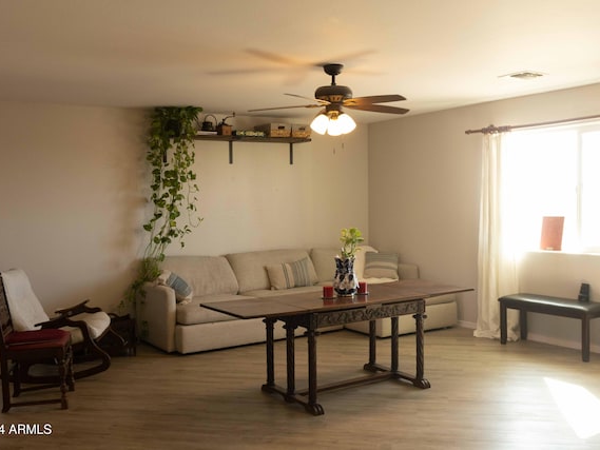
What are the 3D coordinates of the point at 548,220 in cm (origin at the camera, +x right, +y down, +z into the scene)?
(238, -4, 594)

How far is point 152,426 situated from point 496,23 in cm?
317

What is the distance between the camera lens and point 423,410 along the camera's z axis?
13.7 feet

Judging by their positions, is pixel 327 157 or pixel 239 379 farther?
pixel 327 157

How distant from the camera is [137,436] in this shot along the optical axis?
377 centimetres

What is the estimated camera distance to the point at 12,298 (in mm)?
4695

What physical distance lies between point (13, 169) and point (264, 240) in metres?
2.72

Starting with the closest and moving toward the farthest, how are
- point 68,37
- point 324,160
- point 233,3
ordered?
point 233,3 < point 68,37 < point 324,160

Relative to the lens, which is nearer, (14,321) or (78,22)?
(78,22)

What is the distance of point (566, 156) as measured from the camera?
5.90m

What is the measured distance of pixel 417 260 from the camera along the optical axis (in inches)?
286

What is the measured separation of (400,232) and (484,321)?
1.61 m

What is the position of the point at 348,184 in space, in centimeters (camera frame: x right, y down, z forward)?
(61, -50, 781)

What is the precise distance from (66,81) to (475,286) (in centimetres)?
440

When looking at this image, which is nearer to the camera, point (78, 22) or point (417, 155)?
point (78, 22)

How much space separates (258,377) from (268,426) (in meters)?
1.10

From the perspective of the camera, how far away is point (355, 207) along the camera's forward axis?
7.89 metres

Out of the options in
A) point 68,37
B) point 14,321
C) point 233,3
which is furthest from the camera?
point 14,321

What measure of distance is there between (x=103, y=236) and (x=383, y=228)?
333 centimetres

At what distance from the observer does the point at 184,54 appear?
4.08 m

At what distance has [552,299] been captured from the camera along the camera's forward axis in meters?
5.63

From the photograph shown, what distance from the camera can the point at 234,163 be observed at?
6962 mm

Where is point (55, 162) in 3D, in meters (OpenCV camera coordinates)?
(-2.32, -0.59, 5.99)
